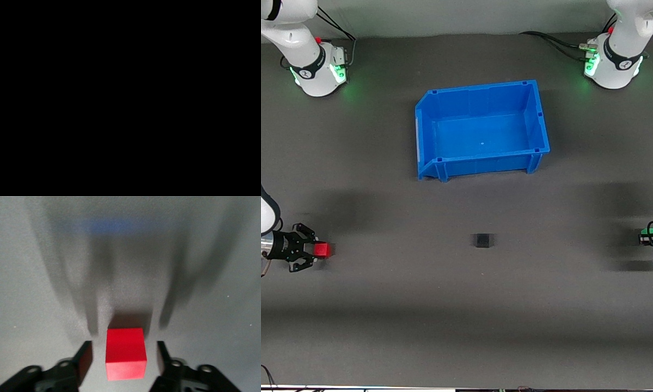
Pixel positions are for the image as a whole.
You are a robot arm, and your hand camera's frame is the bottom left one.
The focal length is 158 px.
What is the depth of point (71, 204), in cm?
9.5
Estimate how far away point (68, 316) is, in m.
0.142
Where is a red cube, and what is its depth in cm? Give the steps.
Position in the image: (125, 353)
Endpoints: (125, 328), (126, 379)
Size in pixels = sqrt((126 - 125)^2 + (379 - 328)^2) = 51 px
True size ≈ 4.5 cm
Distance from the camera = focal length * true size / size in pixels = 158 * 4.5 / 51 = 13.9 cm
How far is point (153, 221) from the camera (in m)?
0.103
